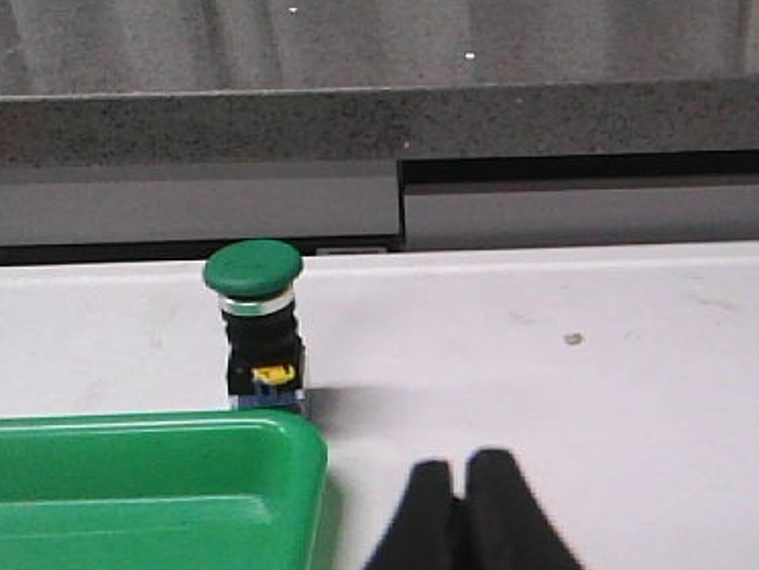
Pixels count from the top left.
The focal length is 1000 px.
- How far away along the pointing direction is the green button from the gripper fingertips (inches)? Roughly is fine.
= 10
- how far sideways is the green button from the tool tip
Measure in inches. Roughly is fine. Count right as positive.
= -3
